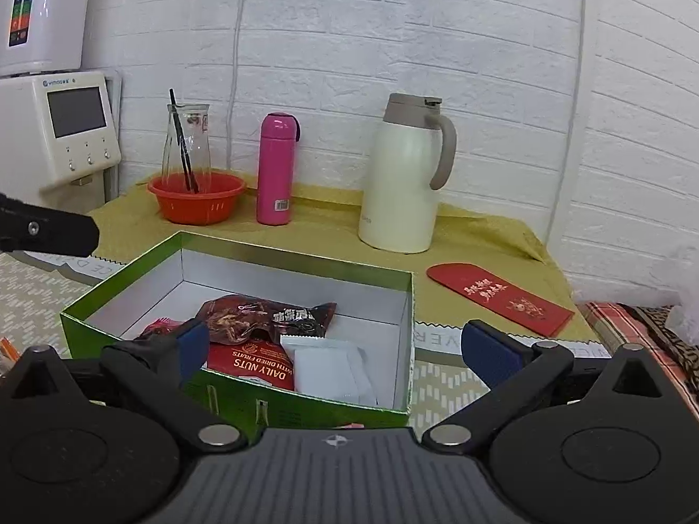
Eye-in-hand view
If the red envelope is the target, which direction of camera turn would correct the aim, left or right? Right
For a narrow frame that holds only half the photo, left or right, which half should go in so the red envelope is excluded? Left
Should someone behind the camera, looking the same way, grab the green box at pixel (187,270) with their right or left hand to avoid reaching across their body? Left
